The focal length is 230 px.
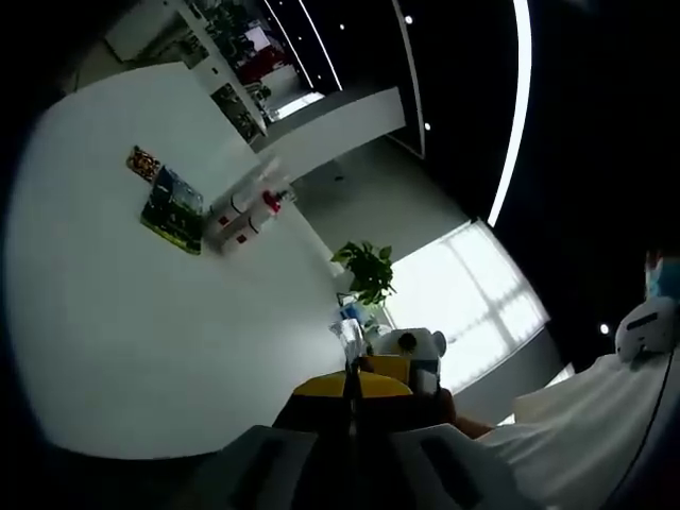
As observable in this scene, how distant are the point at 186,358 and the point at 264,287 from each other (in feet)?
0.895

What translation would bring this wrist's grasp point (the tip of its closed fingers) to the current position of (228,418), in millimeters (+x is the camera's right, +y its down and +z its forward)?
(-130, 112, 54)

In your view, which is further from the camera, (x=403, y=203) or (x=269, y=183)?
(x=403, y=203)

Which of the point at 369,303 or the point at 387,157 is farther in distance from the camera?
the point at 387,157

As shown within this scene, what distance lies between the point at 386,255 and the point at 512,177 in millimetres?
1526

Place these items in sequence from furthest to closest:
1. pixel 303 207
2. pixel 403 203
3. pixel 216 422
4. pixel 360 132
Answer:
pixel 303 207 > pixel 403 203 > pixel 360 132 > pixel 216 422

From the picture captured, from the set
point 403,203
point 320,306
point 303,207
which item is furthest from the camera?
point 303,207

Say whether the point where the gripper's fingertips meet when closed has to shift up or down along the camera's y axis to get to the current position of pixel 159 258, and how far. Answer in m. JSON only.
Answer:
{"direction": "up", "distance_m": 0.062}

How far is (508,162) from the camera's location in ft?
4.718

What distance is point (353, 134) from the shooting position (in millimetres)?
2528

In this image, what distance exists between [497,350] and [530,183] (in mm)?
1832

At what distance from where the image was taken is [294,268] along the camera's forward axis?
0.720 meters

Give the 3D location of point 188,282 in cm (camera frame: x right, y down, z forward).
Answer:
(-20.6, 1.7, 23.3)

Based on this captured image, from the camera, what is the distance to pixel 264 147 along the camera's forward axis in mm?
2256

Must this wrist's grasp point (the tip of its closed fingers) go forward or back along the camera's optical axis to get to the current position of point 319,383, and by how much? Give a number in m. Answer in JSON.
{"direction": "back", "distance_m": 0.030}

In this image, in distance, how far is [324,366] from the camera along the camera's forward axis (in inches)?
20.30

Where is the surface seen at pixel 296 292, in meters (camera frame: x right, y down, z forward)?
(-0.150, 0.067, 0.621)

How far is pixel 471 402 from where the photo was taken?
71.74 inches

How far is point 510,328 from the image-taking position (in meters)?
1.995

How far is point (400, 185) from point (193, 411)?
329.7 centimetres

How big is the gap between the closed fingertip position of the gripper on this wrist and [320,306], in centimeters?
65.7

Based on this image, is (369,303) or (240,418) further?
(369,303)

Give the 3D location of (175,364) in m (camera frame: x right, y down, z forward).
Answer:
(-0.171, 0.094, 0.155)

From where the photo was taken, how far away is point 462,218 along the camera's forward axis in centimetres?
263.4

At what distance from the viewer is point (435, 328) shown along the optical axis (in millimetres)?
2268

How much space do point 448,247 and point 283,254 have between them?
2.394m

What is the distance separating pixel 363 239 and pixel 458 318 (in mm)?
1497
